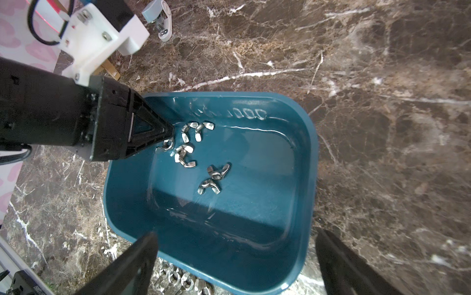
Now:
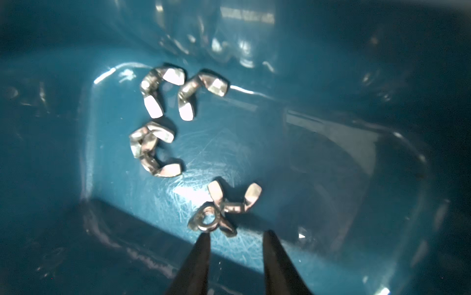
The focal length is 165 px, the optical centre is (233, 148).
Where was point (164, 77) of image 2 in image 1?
[190, 125]
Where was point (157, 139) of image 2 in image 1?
[186, 151]
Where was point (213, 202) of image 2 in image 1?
[208, 176]
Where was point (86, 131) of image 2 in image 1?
[156, 152]
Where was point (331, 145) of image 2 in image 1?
[255, 141]
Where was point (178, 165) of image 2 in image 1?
[194, 162]
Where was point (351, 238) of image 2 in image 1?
[271, 183]
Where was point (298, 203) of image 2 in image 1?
[246, 170]
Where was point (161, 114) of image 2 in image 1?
[188, 141]
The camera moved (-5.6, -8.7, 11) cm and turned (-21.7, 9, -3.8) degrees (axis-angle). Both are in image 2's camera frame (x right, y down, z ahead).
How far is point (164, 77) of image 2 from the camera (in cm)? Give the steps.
In image 1: (190, 125)
Lens distortion: small, but non-square pixels can throw off triangulation
Estimated depth ≈ 10.2 cm
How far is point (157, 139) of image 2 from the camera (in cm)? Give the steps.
In image 1: (186, 151)
Lens distortion: small
With the camera's turn undone = (186, 151) rotated by (21.7, -9, 3.8) degrees = (153, 79)
Disparity in y = 79 − 139 = -60 px
Pixels from centre = 79 − 148 = -69 px
Depth = (focal length × move down − pixels from centre × move ahead) / disparity = (165 × (-8.7) − (-69) × 11) / (-60) = (-1435.5 − (-759)) / (-60) = -676.5 / (-60) = 11.3 cm
